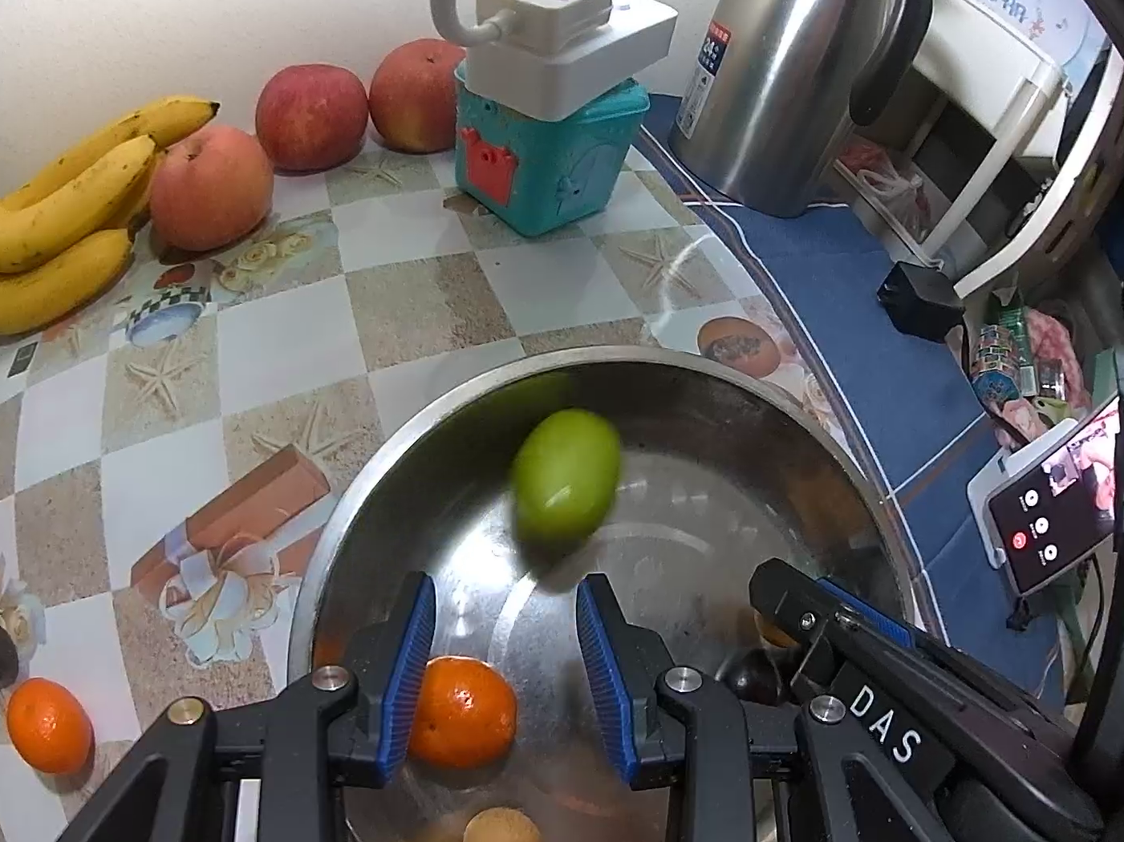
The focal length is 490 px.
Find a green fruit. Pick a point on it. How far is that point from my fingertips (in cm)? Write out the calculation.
Where the fingertips would meet: at (499, 583), depth ≈ 13.1 cm
Green fruit: at (565, 475), depth ≈ 15.7 cm
Ahead = object depth − fingertip depth = 15.7 − 13.1 = 2.6 cm
Right of the fingertips ≈ 2.1 cm
Down from the fingertips ≈ -2.8 cm
Distance = √(ahead² + right² + down²) = √(2.6² + 2.1² + (-2.8)²) = 4.4 cm
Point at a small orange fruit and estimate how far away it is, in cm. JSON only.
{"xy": [467, 710], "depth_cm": 12.6}
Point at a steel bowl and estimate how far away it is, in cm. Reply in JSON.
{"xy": [730, 479], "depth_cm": 19.3}
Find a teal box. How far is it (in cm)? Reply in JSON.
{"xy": [538, 175], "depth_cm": 20.5}
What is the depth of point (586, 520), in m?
0.158
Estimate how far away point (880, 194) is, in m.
0.325
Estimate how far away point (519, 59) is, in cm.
14.0
